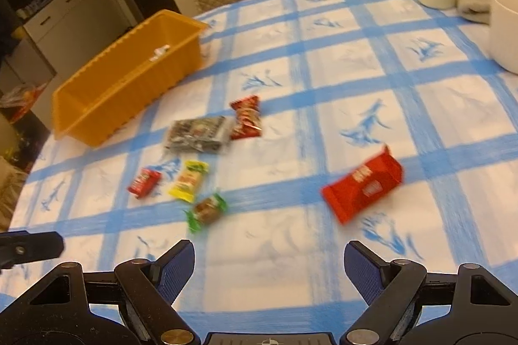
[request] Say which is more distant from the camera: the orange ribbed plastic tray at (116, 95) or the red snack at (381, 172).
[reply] orange ribbed plastic tray
